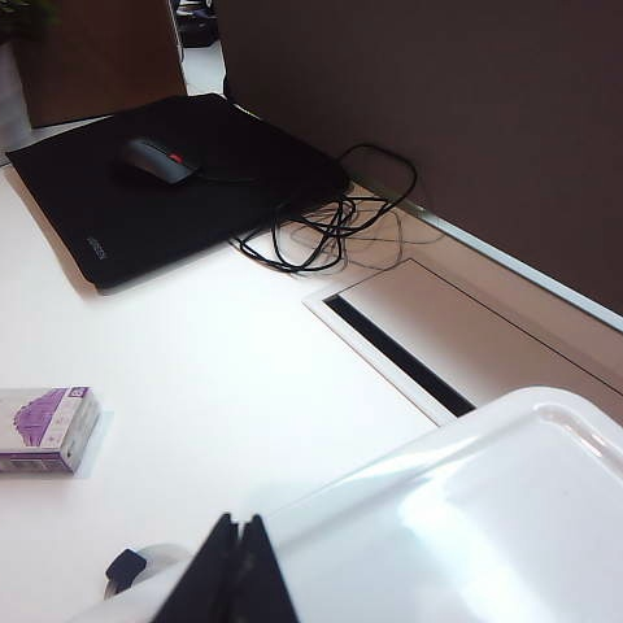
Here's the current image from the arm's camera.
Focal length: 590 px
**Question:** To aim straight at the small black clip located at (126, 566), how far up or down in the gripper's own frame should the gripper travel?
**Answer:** Down: 19 cm.

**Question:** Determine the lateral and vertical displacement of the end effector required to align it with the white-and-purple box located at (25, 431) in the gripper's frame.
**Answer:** Left: 17 cm, down: 18 cm.

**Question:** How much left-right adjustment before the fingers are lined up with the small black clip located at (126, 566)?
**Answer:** Left: 8 cm.

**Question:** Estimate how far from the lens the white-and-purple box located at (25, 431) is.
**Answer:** 37 cm.

